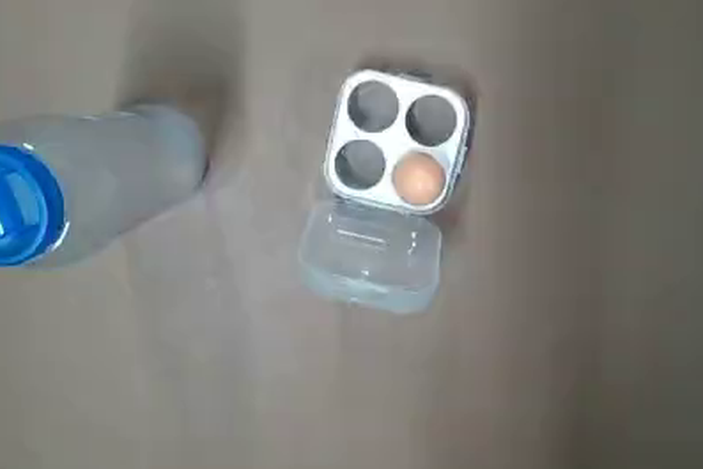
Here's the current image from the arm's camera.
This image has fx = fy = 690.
(1) I need the width of the egg box at (393, 117). Reply in plain English.
Solution: It's about 4.3in across.
(2) distance the egg box at (393, 117) and the bottle at (46, 188)
Reply in plain English.
Solution: 11.2in
